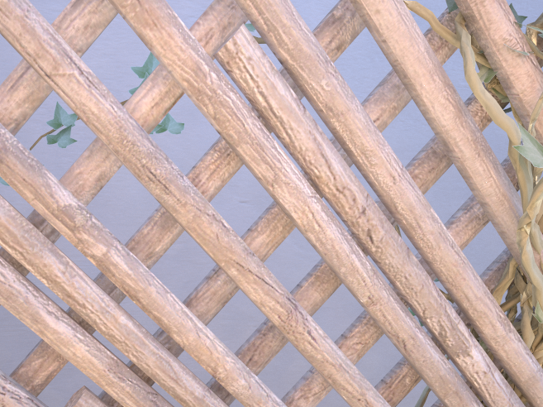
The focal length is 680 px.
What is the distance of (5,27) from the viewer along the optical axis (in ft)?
1.97

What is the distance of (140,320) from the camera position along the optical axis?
209cm

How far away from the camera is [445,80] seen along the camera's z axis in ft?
2.35

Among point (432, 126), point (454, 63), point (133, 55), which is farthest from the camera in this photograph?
point (454, 63)

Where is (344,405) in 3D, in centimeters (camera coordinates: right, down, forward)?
(25, 63, 223)

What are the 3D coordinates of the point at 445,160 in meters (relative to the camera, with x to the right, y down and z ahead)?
(0.18, -0.04, 0.78)

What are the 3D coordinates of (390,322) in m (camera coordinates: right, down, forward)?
(0.12, 0.11, 0.71)

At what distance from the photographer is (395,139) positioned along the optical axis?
223 centimetres

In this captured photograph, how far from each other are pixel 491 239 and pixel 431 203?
244mm

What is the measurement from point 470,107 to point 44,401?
166 centimetres

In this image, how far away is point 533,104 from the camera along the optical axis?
747 millimetres

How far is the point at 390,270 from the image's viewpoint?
0.71m

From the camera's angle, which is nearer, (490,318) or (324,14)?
(490,318)

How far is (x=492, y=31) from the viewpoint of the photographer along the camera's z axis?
73 cm

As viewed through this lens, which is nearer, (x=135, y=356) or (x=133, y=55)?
(x=135, y=356)

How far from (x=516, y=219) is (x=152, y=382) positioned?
41 cm

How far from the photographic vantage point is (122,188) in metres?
2.07

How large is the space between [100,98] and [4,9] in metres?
0.08

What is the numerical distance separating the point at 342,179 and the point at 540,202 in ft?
0.64

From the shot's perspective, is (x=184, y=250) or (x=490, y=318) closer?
(x=490, y=318)

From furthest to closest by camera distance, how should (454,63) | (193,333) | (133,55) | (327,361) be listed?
(454,63) > (133,55) > (327,361) > (193,333)

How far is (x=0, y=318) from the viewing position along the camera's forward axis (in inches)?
79.0

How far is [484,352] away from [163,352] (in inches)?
14.1
